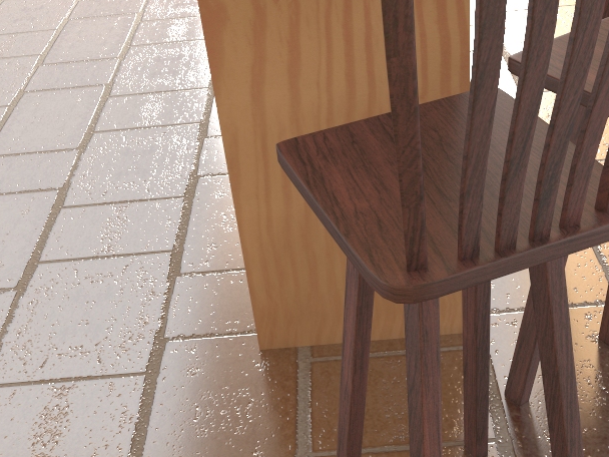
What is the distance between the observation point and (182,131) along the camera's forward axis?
3296 millimetres

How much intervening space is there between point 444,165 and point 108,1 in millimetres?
3687

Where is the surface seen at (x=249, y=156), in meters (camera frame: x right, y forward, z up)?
(-0.12, 1.95, 0.16)

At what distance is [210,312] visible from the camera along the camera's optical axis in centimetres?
241

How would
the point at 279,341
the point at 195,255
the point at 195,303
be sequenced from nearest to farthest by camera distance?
1. the point at 279,341
2. the point at 195,303
3. the point at 195,255

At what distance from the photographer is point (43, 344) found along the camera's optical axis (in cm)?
238

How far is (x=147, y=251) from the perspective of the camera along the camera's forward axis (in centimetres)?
268

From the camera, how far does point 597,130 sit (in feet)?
3.33

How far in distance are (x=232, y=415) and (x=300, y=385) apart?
0.18 meters

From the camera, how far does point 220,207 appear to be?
2.84 metres

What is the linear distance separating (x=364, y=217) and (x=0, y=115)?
9.03 ft

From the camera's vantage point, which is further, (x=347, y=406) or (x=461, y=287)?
(x=347, y=406)

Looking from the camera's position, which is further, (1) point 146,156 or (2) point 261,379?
(1) point 146,156

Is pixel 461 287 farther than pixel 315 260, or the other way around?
pixel 315 260

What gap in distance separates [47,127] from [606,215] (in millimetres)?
2718

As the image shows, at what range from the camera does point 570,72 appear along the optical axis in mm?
919

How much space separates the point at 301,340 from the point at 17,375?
28.6 inches

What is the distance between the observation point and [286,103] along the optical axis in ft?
6.14

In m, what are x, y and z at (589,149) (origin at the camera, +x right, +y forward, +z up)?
(0.34, 1.03, 0.09)

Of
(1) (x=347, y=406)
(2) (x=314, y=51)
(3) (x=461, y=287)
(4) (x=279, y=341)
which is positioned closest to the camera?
(3) (x=461, y=287)

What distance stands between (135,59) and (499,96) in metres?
2.75

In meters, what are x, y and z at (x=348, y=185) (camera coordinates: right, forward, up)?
(0.06, 1.25, 0.06)

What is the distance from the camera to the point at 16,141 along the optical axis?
3.37 m
